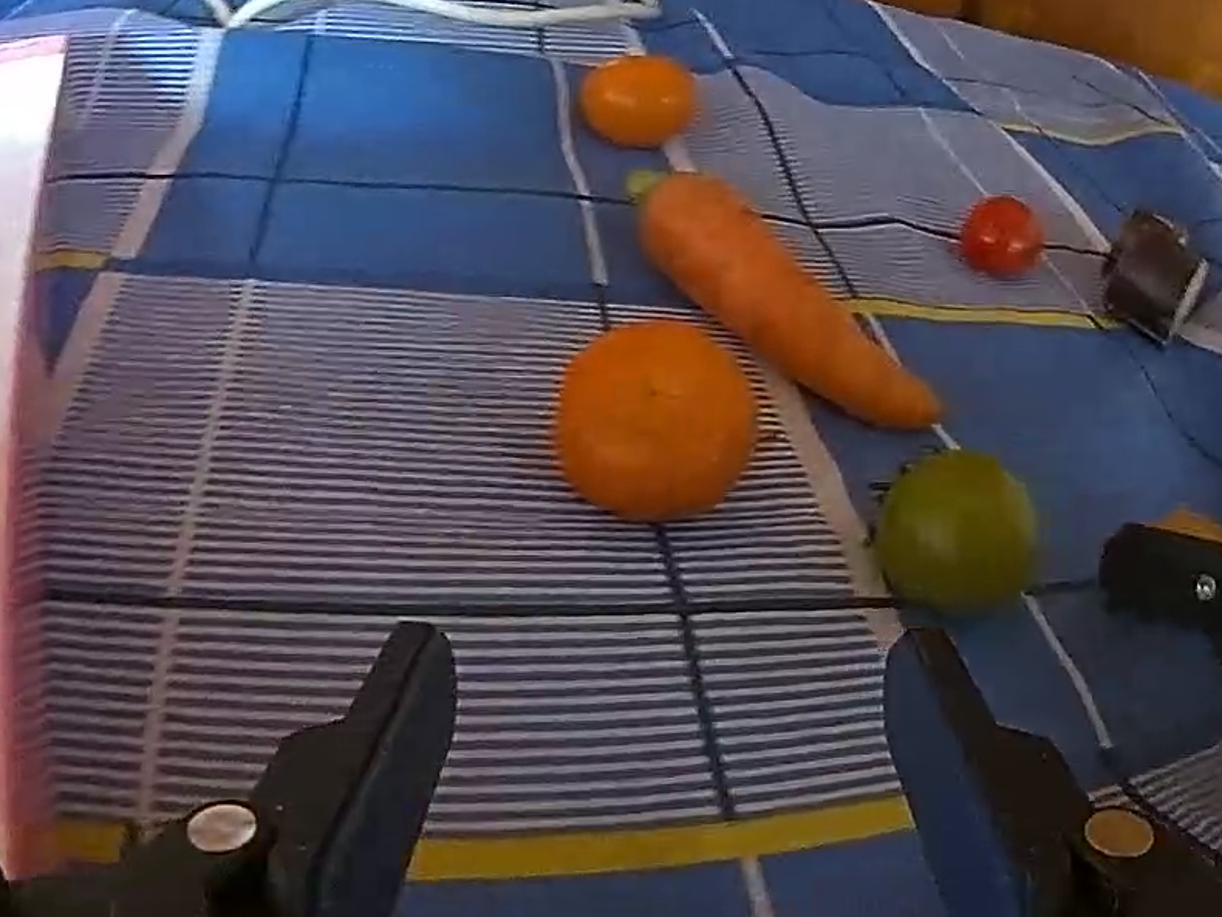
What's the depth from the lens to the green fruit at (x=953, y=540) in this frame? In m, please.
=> 0.177
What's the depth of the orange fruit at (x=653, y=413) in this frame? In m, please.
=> 0.181
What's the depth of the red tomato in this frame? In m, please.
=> 0.305
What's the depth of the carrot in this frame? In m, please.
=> 0.252
